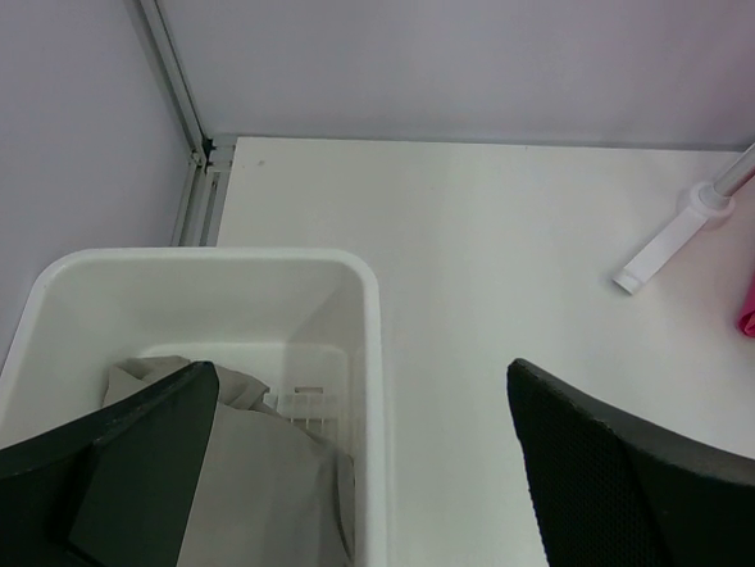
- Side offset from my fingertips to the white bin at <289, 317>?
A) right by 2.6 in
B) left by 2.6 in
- B) left by 2.6 in
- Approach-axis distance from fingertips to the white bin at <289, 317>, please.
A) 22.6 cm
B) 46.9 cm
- A) 22.6 cm
